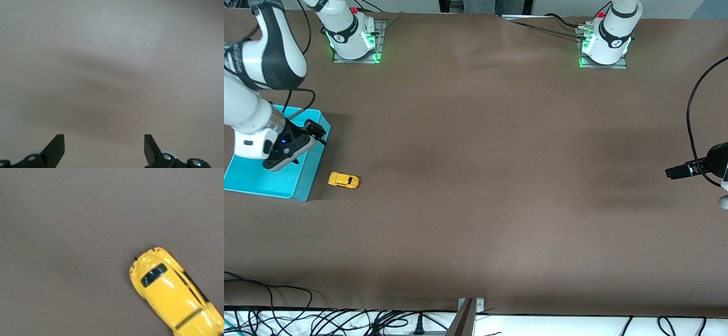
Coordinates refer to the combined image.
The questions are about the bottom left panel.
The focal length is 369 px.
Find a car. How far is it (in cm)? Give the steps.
Pixel: (176, 299)
Edges: (157, 315), (195, 284)
Apparent size = sqrt((195 - 157)**2 + (315 - 284)**2) = 49 px
Real size ~ 4.4 cm
Depth = focal length * real size / apparent size = 369 * 4.4 / 49 = 33.1 cm
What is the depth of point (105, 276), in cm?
35.3
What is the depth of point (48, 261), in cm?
35.3
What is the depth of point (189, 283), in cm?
33.3
